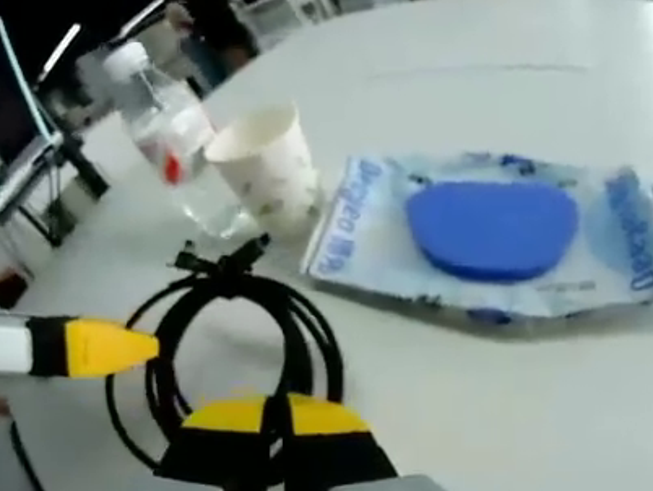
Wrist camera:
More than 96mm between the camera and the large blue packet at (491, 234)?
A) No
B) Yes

B

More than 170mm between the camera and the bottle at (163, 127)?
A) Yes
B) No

A

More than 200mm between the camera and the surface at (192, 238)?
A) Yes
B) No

A

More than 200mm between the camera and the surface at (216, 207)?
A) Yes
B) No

A

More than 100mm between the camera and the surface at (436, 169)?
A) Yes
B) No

A

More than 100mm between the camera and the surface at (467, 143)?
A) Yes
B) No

A

